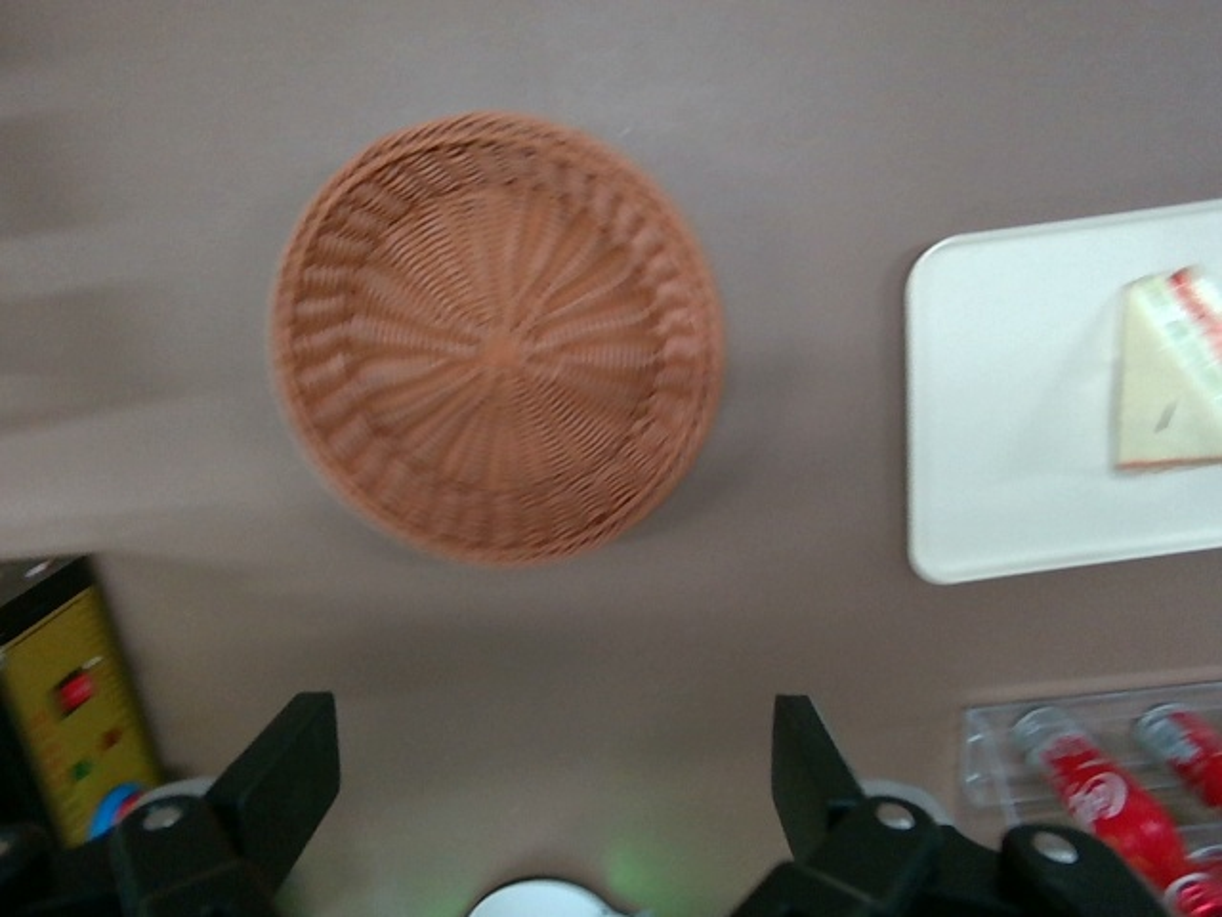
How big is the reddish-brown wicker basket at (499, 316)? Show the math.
True span ≈ 29.1 cm
Edge pixels: (334, 177), (658, 501)
Span in pixels = √((658 − 334)² + (501 − 177)²) = 458 px
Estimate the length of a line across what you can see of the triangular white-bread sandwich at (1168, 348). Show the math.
True span ≈ 13.7 cm
Edge pixels: (1168, 274), (1168, 467)
Span in pixels = 467 − 274 = 193 px
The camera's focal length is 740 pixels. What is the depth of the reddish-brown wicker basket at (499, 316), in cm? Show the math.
Distance = focal length × true span ÷ span in pixels = 740 × 29.1 ÷ 458 = 47.0 cm
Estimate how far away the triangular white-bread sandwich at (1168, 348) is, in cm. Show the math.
Distance = focal length × true span ÷ span in pixels = 740 × 13.7 ÷ 193 = 52.5 cm
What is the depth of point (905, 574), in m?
0.598
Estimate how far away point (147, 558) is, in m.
0.583
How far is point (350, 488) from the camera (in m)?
0.513
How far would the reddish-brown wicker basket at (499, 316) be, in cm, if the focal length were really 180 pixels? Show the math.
Distance = focal length × true span ÷ span in pixels = 180 × 29.1 ÷ 458 = 11.4 cm
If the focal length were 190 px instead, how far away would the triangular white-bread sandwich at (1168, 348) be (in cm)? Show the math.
Distance = focal length × true span ÷ span in pixels = 190 × 13.7 ÷ 193 = 13.5 cm
